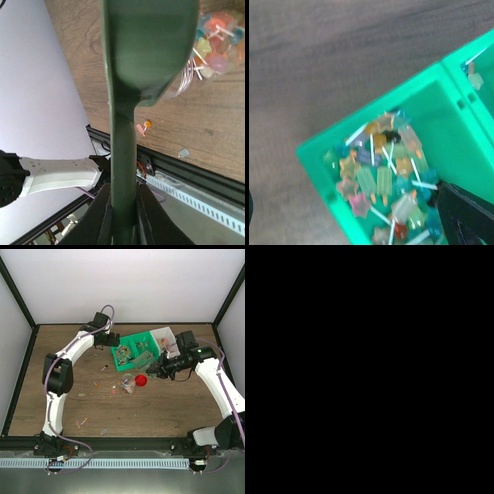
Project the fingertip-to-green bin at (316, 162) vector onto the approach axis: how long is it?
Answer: about 0.028 meters
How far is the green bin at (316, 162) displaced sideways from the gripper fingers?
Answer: 0.017 meters to the left
